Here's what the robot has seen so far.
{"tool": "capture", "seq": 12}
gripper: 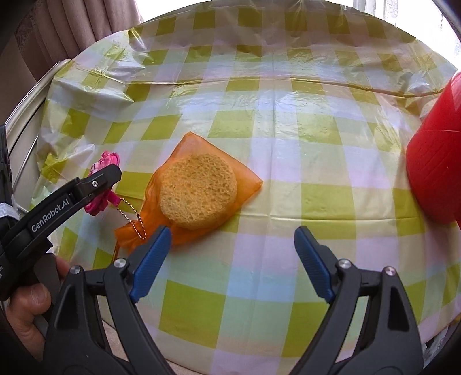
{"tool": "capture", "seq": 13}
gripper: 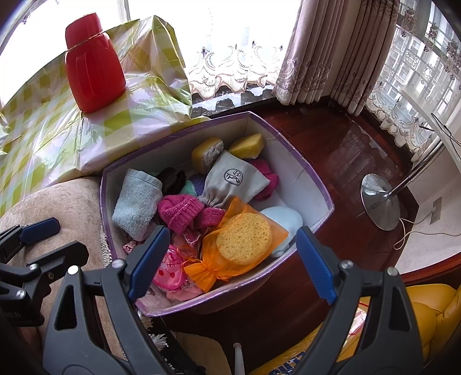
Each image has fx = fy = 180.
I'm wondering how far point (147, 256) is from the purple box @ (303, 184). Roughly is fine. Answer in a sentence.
The distance of the purple box @ (303, 184) from point (147, 256) is about 27 centimeters.
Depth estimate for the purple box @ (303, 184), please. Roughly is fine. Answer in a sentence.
The depth at the purple box @ (303, 184) is 29 centimeters.
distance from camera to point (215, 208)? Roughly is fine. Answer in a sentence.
From the lens, point (215, 208) is about 27 centimeters away.
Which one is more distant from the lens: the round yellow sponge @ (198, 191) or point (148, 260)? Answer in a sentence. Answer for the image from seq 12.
Looking at the round yellow sponge @ (198, 191) and point (148, 260), the one further back is the round yellow sponge @ (198, 191).
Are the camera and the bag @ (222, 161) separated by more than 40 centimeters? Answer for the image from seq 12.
No.
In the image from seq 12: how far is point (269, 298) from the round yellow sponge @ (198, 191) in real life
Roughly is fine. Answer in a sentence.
The segment joining the round yellow sponge @ (198, 191) and point (269, 298) has a length of 11 centimeters.
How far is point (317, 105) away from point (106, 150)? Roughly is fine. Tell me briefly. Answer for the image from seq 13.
Straight-line distance, point (317, 105) to point (106, 150): 166 centimeters.
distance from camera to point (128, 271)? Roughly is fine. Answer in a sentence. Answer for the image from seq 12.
The camera sees point (128, 271) at a depth of 6 centimeters.
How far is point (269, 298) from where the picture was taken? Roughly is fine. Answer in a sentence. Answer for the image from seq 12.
The range from the camera to point (269, 298) is 12 centimeters.
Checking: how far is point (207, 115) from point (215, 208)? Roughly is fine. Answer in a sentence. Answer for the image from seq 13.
The straight-line distance between point (207, 115) and point (215, 208) is 93 centimeters.
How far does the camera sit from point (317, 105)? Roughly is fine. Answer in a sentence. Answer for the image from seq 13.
The distance from the camera to point (317, 105) is 141 centimeters.
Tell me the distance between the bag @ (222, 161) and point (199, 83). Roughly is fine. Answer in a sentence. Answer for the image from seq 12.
The actual distance between the bag @ (222, 161) and point (199, 83) is close to 22 centimeters.
